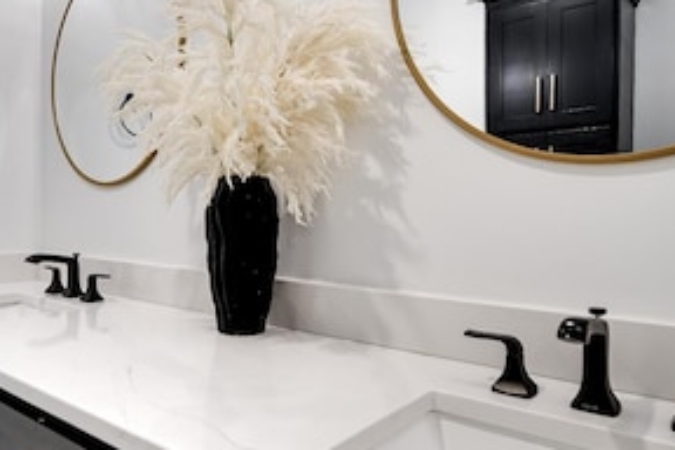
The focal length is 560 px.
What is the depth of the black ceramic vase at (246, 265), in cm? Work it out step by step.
Endpoints: (241, 177), (241, 335)
Actual span ≈ 30.6 cm
Span in the image = 335 − 177 = 158 px
Distance = focal length × actual span ÷ span in the image = 560 × 30.6 ÷ 158 = 108.5 cm
